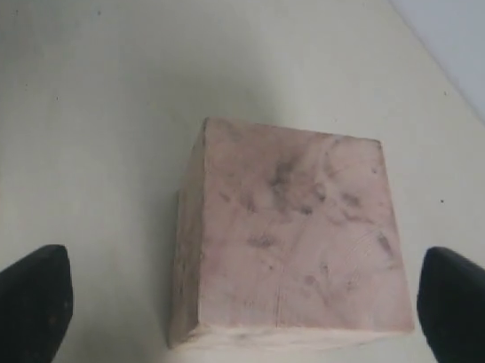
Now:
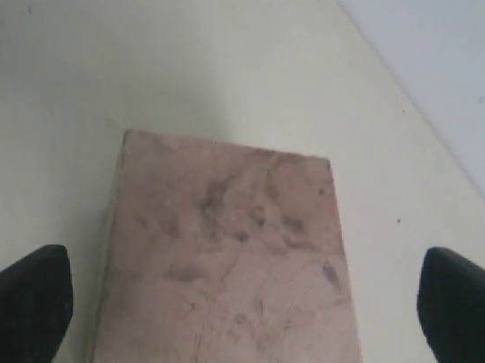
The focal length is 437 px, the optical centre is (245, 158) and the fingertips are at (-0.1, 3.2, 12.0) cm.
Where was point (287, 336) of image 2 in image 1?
[349, 295]
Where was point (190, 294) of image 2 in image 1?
[268, 258]
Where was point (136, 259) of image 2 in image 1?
[223, 228]
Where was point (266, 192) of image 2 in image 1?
[326, 171]
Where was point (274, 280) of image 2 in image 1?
[336, 248]
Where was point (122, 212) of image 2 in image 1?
[209, 189]
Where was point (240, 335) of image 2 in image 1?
[310, 293]
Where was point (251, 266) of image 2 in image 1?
[316, 236]
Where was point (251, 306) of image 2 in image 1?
[318, 270]
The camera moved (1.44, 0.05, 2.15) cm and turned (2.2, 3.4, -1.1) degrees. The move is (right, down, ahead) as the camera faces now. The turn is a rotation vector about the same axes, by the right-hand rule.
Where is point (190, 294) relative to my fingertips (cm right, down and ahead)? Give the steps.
Same point in image 1: (268, 258)
Lens distortion: small
Without the rotation = (268, 258) rotated by (-2.2, -3.4, 1.1) degrees = (240, 276)
Shift in x = 240 - 190 = 50 px
Pixels from centre = 240 - 245 = -5 px
Depth = (focal length * move right - pixels from centre * move ahead) / shift = (437 * 1.44 - (-5) * 2.15) / 50 = (629.28 - (-10.75)) / 50 = 640.03 / 50 = 12.8 cm
Right of the camera = (x - centre x) * depth / focal length = (190 - 245) * 12.8 / 437 = -1.6 cm
Down from the camera = (y - centre y) * depth / focal length = (294 - 158) * 12.8 / 437 = 4.0 cm
Offset = (right, down, depth) - fingertips = (-1.6, 4.0, 12.8) - (-0.1, 3.2, 12.0) = (-1.5, 0.8, 0.8) cm
If I closed now, would that point be between the fingertips? maybe
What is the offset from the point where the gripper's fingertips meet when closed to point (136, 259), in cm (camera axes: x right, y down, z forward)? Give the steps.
Same point in image 1: (223, 228)
Lens distortion: small
Without the rotation = (223, 228) rotated by (-2.2, -3.4, 1.1) degrees = (195, 245)
Shift in x = 195 - 136 = 59 px
Pixels from centre = 195 - 245 = -50 px
Depth = (focal length * move right - pixels from centre * move ahead) / shift = (437 * 1.44 - (-50) * 2.15) / 59 = (629.28 - (-107.5)) / 59 = 736.78 / 59 = 12.5 cm
Right of the camera = (x - centre x) * depth / focal length = (136 - 245) * 12.5 / 437 = -3.1 cm
Down from the camera = (y - centre y) * depth / focal length = (259 - 158) * 12.5 / 437 = 2.9 cm
Offset = (right, down, depth) - fingertips = (-3.1, 2.9, 12.5) - (-0.1, 3.2, 12.0) = (-3.0, -0.3, 0.5) cm
If I closed now, would that point be between the fingertips? maybe
